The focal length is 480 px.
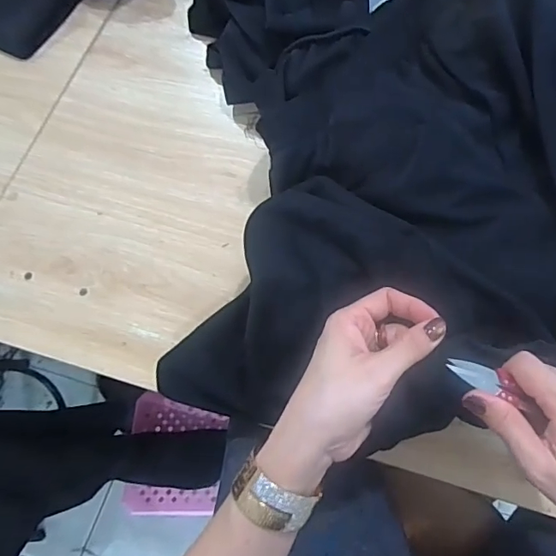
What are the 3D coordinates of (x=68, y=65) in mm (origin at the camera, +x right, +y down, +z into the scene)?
(-251, -270, 660)

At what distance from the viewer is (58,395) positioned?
1.254 meters

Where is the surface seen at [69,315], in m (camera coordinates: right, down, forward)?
(-0.205, 0.036, 0.556)

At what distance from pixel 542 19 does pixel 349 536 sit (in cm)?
45.6

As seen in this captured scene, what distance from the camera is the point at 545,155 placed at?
337 millimetres

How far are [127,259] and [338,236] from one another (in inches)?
10.58

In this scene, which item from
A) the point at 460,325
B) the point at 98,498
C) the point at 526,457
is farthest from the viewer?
the point at 98,498

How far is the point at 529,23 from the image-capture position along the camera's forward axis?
1.100 feet

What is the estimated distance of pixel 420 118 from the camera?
1.201ft

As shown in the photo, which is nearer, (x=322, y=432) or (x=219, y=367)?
(x=322, y=432)

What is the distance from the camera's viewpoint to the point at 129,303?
0.548 meters

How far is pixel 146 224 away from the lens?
22.35 inches

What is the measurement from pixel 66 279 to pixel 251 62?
0.309 meters

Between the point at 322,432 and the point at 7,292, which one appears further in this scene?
the point at 7,292

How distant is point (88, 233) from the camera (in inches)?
23.01

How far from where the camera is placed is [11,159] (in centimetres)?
63.0

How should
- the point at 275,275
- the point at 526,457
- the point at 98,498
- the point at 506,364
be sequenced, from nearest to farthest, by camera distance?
the point at 526,457 → the point at 506,364 → the point at 275,275 → the point at 98,498

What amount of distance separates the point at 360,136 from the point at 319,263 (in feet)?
0.386

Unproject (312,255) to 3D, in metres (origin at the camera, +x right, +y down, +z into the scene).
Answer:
(0.032, -0.020, 0.398)

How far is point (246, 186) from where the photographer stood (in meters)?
0.560

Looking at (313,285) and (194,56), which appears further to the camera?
(194,56)

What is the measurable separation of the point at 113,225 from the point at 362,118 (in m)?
0.314

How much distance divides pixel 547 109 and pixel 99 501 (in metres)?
1.286
